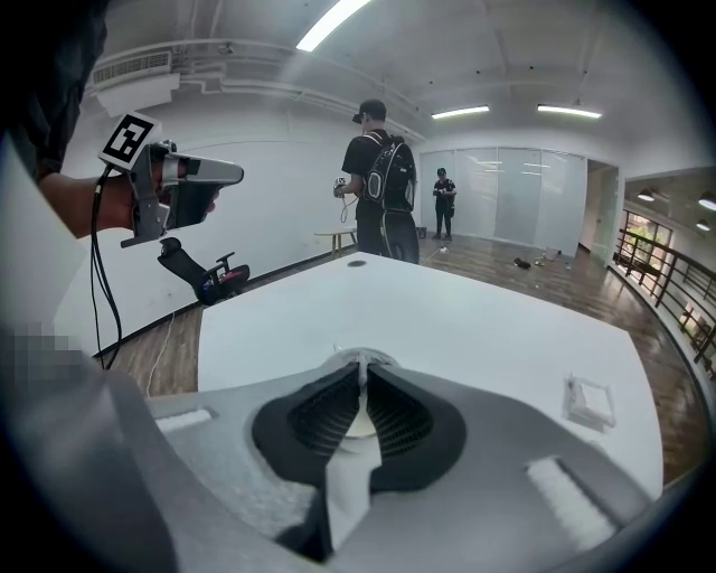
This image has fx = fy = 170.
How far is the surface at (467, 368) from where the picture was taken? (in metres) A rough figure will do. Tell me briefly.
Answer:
I'd estimate 0.2m.
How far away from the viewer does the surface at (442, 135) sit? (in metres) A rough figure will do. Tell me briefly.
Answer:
Somewhere near 3.3m.
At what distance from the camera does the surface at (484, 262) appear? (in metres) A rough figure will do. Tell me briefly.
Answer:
Maybe 2.3m.
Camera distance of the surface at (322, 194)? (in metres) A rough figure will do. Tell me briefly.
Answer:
Roughly 2.7m from the viewpoint.
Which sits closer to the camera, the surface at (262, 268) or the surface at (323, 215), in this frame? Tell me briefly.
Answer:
The surface at (262, 268) sits closer.
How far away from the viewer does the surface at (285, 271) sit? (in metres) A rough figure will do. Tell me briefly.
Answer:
2.6m or so.
